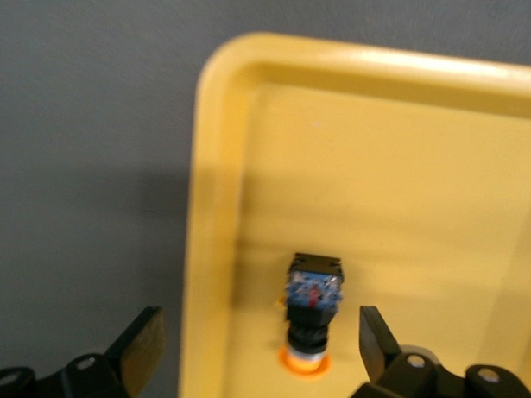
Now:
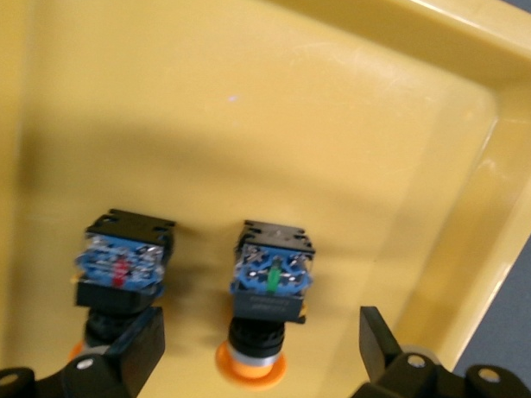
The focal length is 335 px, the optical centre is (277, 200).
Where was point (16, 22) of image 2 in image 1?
[241, 144]
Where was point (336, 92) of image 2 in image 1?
[455, 151]
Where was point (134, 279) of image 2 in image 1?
[322, 301]
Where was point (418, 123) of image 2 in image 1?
[530, 163]
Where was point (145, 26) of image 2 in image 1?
[314, 130]
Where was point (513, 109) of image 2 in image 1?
out of view
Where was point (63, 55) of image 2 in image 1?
[264, 156]
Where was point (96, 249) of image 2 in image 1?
[297, 281]
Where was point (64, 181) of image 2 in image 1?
[263, 236]
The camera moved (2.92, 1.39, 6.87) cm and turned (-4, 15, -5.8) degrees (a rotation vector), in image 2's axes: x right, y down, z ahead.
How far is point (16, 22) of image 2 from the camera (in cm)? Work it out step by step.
In image 1: (241, 144)
Lens distortion: small
With the camera's turn undone = (241, 144) rotated by (4, -15, 5.8) degrees = (154, 107)
Shift in x = 154 - 16 = 138 px
Pixels from centre = 154 - 277 = -123 px
Depth = (focal length · move right - pixels from centre · move ahead) / shift = (335 · 2.92 - (-123) · 6.87) / 138 = (978.2 - (-845.01)) / 138 = 1823.21 / 138 = 13.2 cm
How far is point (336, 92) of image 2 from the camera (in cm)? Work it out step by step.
In image 1: (455, 151)
Lens distortion: small
With the camera's turn undone = (455, 151) rotated by (4, -15, 5.8) degrees = (360, 145)
Shift in y = 145 - 92 = 53 px
Pixels from centre = 145 - 200 = -55 px
Depth = (focal length · move down - pixels from centre · move ahead) / shift = (335 · 1.39 - (-55) · 6.87) / 53 = (465.65 - (-377.85)) / 53 = 843.5 / 53 = 15.9 cm
